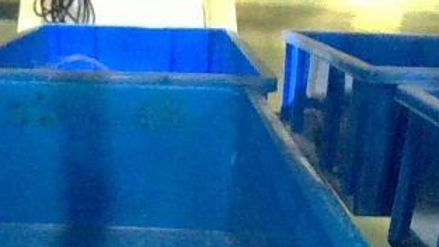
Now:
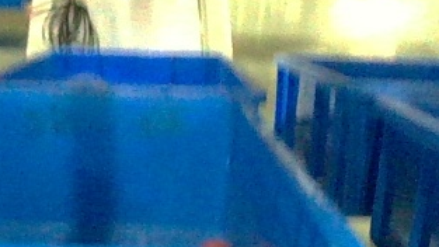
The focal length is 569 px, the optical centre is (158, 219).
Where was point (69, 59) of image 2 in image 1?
[61, 36]
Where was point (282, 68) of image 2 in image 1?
[291, 46]
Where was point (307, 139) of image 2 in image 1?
[319, 125]
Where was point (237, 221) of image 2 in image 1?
[244, 227]
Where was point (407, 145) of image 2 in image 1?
[435, 141]
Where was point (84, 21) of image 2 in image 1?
out of view
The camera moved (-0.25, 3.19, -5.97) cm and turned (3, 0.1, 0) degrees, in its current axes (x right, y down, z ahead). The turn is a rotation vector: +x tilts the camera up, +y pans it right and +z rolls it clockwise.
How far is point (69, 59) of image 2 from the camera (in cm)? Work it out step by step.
Same point in image 1: (61, 36)
Lens distortion: small
Without the rotation = (61, 36) rotated by (-3, -0.1, 0) degrees = (61, 68)
Parallax in y = 68 − 59 = 9 px, too small to triangulate
Depth by eye ≈ 107.4 cm
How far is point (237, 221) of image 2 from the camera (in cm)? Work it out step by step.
Same point in image 1: (244, 227)
Lens distortion: small
Without the rotation = (244, 227) rotated by (-3, -0.1, 0) degrees = (243, 257)
Parallax in y = 257 − 221 = 36 px
Pixels from centre = 257 − 219 = 38 px
Depth = (focal length × move down − pixels from centre × move ahead) / parallax = (569 × 3.19 − 38 × (-5.97)) / 36 = (1815.11 − (-226.86)) / 36 = 2041.97 / 36 = 56.7 cm
